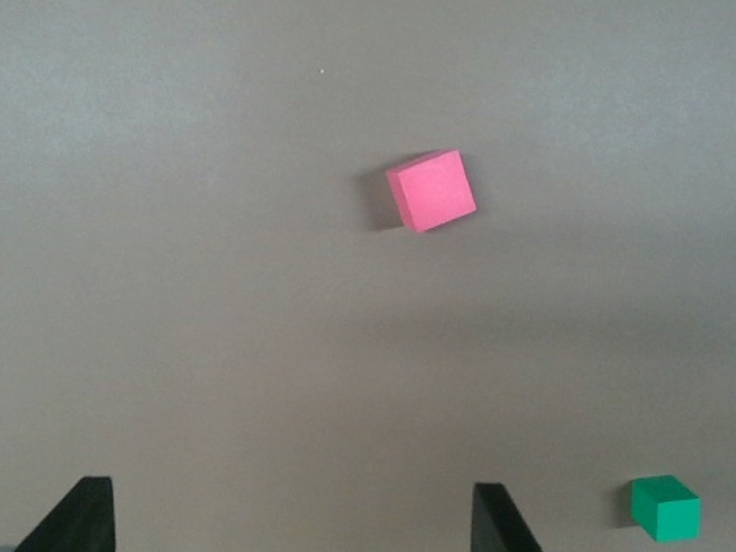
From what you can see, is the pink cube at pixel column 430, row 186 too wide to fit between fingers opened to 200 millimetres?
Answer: No
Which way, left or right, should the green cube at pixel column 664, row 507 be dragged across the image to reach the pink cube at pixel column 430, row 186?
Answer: Left
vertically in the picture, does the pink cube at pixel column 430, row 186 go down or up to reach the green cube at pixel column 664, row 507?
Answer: Down
